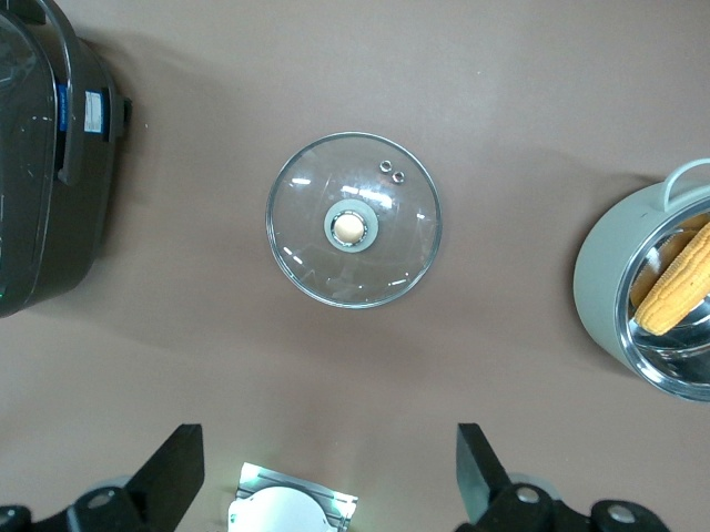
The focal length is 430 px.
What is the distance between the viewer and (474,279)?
1.956 ft

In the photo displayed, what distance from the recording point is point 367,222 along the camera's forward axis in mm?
553

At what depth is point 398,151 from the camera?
562 millimetres

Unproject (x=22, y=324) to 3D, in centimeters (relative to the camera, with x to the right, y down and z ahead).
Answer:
(-52.4, 8.3, 66.6)

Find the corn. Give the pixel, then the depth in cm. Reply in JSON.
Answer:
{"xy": [677, 294], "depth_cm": 50.0}

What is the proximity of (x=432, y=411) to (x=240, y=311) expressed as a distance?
0.324 meters

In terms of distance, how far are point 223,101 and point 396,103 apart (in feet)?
0.744

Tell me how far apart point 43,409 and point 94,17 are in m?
0.603

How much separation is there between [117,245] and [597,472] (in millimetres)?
798

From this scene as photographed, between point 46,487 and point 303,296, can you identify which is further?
point 46,487

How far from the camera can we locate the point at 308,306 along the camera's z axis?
24.54 inches

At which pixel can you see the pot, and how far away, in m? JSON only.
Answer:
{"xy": [605, 294], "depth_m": 0.485}

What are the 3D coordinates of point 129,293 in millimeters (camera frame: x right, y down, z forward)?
(-343, 33, 640)

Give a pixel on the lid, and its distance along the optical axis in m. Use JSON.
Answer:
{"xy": [354, 235], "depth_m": 0.541}

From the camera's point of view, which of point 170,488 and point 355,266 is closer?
point 170,488

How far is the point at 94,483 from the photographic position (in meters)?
0.729

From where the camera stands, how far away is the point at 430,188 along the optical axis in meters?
0.570

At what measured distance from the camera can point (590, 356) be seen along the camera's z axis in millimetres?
609

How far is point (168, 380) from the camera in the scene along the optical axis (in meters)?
0.670

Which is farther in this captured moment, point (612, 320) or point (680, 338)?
point (680, 338)
